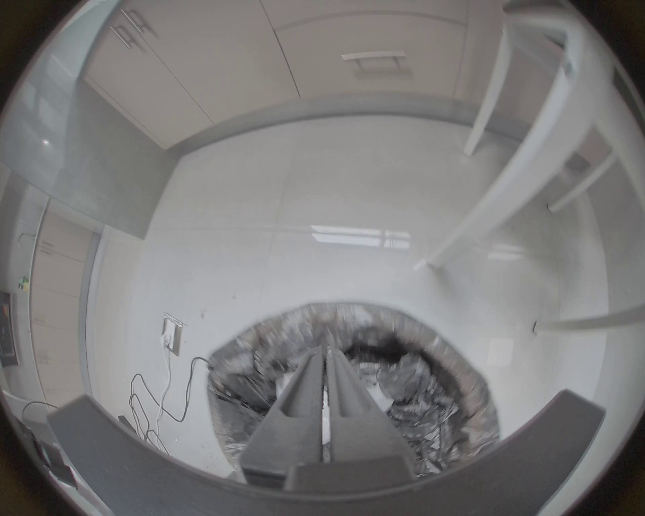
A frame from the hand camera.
Please compute the straight-line distance between the spot at pixel 374,296 and the spot at pixel 473,203. [m]
Answer: 0.345 meters.
From where this photo was taken, how far away is the spot at pixel 239,215? [m]
Answer: 0.485 meters.
So which is further, the spot at pixel 421,294 or the spot at pixel 279,323?
Answer: The spot at pixel 421,294.
Which is nearer to the camera, would you say: the spot at pixel 242,264 or the spot at pixel 312,329?
Answer: The spot at pixel 312,329.
How far off is the spot at pixel 374,296 from whoever took this picture? [m]
Answer: 0.345 meters.
Depth to the spot at pixel 473,203, please. [m]
Answer: 0.337 meters.
